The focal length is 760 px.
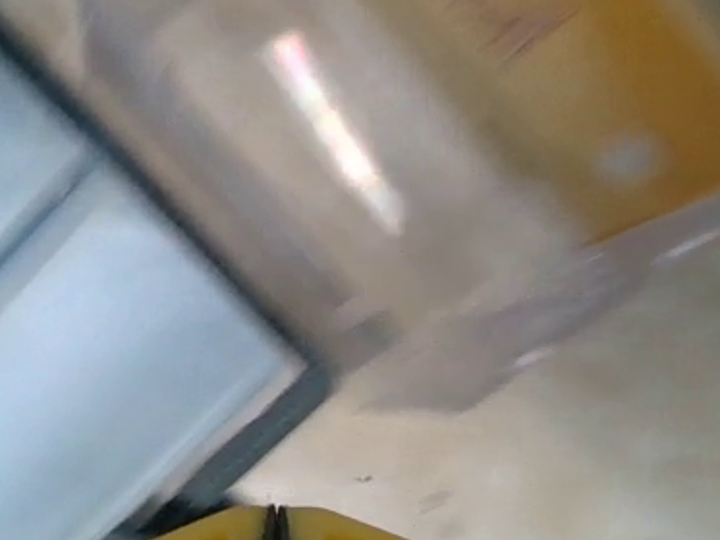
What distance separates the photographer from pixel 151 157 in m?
0.173

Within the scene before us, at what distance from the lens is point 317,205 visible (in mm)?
175

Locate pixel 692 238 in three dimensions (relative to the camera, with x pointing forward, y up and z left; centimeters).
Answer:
(17.9, 0.7, -7.4)

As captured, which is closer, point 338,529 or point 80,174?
point 338,529

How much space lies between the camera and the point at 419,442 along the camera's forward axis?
0.181 m

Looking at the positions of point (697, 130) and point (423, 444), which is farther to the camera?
point (423, 444)

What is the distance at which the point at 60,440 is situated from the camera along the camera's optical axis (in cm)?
16.4

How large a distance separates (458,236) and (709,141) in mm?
65

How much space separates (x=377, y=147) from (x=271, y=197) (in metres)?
0.027

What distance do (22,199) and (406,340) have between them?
9.3cm

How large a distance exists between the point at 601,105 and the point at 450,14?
1.20 inches

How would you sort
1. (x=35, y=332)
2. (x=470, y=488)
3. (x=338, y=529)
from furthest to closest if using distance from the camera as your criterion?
1. (x=470, y=488)
2. (x=35, y=332)
3. (x=338, y=529)

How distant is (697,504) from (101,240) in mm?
149

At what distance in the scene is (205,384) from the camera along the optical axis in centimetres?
16.8

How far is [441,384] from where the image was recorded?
0.180m

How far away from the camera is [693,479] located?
0.604 ft

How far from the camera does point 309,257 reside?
0.579 feet

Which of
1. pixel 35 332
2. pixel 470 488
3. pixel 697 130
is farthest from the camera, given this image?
pixel 470 488

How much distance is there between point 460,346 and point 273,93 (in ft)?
0.238

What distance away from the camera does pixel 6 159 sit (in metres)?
0.161

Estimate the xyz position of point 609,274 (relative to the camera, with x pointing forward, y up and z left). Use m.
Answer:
(0.179, -0.001, -0.056)

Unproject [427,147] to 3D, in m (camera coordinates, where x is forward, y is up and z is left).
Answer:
(0.175, 0.028, -0.015)
